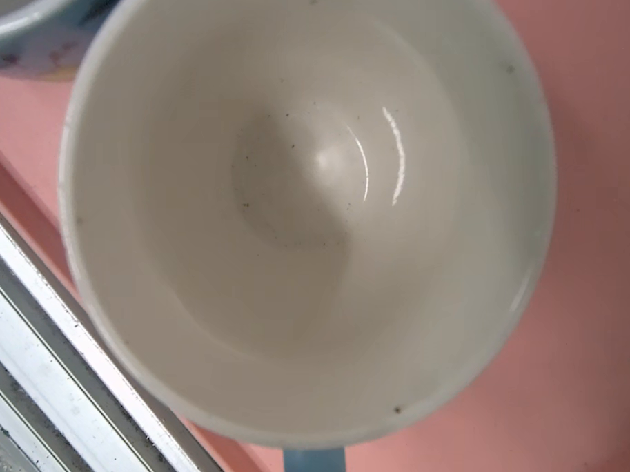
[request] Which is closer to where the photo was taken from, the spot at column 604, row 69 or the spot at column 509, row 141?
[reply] spot at column 509, row 141
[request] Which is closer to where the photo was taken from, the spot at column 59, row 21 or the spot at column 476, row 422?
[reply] spot at column 59, row 21
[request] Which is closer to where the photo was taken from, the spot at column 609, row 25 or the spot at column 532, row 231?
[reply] spot at column 532, row 231
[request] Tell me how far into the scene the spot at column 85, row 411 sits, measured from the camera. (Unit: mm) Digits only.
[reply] 195
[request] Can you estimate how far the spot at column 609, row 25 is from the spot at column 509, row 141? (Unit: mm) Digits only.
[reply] 132
